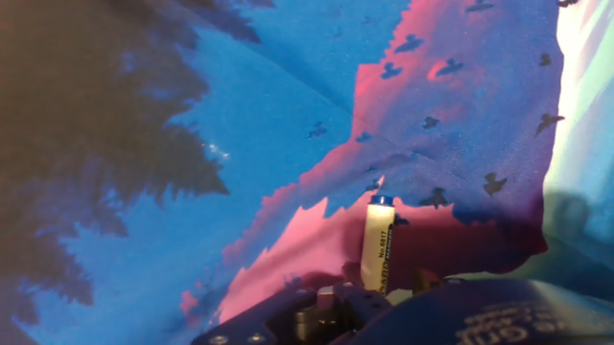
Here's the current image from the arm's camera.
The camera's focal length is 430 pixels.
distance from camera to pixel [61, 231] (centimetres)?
24 centimetres, roughly.
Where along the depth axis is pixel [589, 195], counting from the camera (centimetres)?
I'd say 26 centimetres.
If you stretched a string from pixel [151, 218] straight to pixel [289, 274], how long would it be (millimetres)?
It's about 83 millimetres.
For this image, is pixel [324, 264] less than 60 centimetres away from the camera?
yes
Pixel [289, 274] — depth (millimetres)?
Its depth is about 246 millimetres.
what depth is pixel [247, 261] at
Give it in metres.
Around 0.24 metres.
